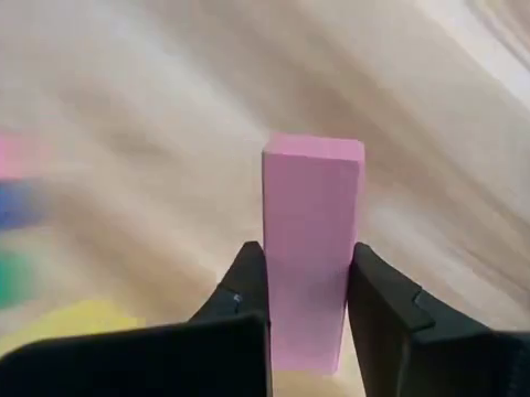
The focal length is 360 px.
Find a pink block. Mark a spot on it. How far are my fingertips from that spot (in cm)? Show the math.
Where the fingertips would meet: at (329, 260), depth ≈ 10.9 cm
Pink block: at (313, 165), depth ≈ 8.2 cm
Forward = object depth − fingertip depth = 8.2 − 10.9 = -2.7 cm
Right of the fingertips ≈ -0.6 cm
Down from the fingertips ≈ -2.6 cm
Distance = √(forward² + right² + down²) = √((-2.7)² + (-0.6)² + (-2.6)²) = 3.8 cm
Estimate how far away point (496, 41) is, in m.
0.169
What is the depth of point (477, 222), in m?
0.188
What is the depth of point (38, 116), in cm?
21.3
